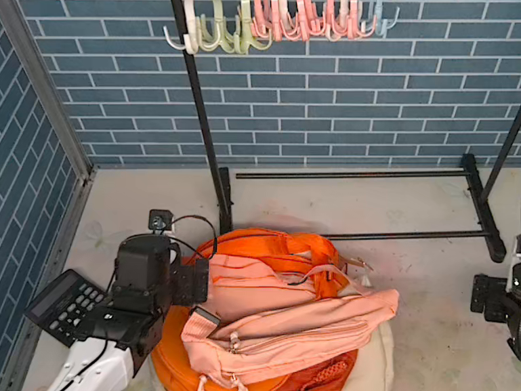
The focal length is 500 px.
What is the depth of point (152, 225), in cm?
72.1
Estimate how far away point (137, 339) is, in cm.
58.0
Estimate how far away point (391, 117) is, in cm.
115.8
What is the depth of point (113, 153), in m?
1.24
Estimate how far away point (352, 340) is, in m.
0.72
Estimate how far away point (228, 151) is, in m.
1.24
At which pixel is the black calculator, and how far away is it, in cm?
(66, 305), 96.4 cm
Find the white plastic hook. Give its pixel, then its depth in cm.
(189, 44), 72.2 cm
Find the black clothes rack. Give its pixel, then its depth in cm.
(480, 197), 114.4 cm
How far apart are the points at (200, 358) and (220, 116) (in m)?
0.64
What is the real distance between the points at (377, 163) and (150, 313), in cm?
79.2
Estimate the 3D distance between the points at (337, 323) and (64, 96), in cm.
80.3
